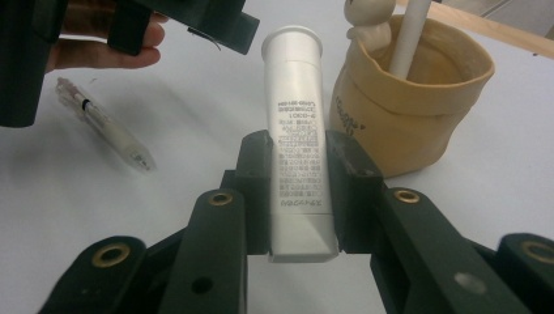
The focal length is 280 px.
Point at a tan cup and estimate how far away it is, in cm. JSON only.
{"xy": [400, 114], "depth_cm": 14.5}
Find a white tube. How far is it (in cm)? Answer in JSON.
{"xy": [302, 226], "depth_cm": 7.9}
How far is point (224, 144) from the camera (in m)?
0.211
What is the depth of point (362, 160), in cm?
8.1
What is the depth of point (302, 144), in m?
0.090
